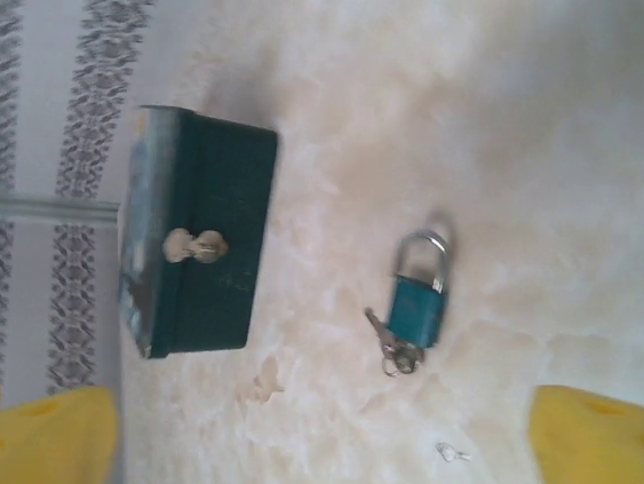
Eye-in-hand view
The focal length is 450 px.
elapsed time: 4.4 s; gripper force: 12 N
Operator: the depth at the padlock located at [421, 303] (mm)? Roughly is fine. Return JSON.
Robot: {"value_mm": 189}
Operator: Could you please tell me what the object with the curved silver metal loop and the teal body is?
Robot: It is a padlock.
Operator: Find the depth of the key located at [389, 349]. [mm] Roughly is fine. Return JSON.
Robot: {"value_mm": 215}
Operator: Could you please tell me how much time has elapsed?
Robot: 4.4 s
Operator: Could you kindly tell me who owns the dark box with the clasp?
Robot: I'm sorry, but the photo can't tell me who owns the box.
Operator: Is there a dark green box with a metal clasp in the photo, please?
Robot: Yes, there is a dark green box with a metal clasp on its front.
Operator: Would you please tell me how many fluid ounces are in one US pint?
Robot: There are 16 US fluid ounces in one US pint.
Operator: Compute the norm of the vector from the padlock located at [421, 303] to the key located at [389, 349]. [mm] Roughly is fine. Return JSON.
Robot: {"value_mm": 38}
